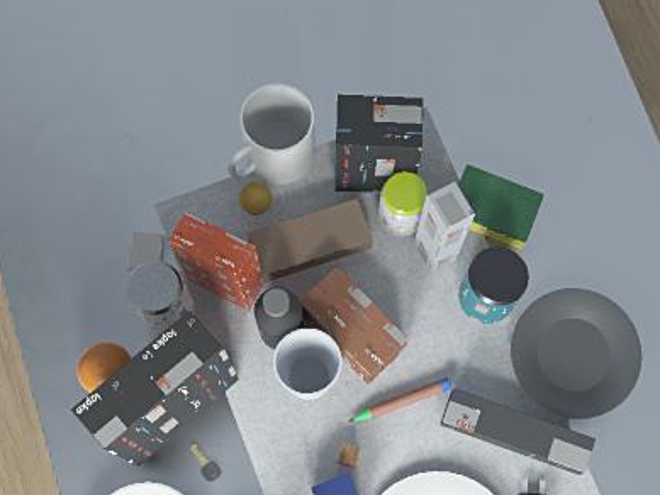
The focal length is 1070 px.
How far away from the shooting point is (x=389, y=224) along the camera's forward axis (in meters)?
1.364

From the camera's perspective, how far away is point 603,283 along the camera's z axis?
138.5 centimetres

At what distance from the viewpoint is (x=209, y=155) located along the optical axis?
143.5 centimetres

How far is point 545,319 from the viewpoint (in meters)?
1.362

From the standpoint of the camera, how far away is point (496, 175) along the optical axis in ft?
4.556

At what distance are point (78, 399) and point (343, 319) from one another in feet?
1.137

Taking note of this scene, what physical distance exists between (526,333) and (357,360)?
0.233 metres

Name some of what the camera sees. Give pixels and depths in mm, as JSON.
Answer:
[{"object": "box", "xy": [158, 392], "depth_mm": 1133}, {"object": "mug", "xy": [275, 129], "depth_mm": 1440}]

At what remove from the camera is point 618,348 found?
1351 millimetres

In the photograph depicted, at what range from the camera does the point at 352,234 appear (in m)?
1.365

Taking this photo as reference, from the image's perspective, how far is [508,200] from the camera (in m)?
1.378

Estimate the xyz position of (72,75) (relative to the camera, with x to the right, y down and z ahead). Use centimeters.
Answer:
(-34.5, -23.0, 146.7)

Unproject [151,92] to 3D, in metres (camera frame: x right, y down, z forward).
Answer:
(-0.238, -0.208, 1.460)
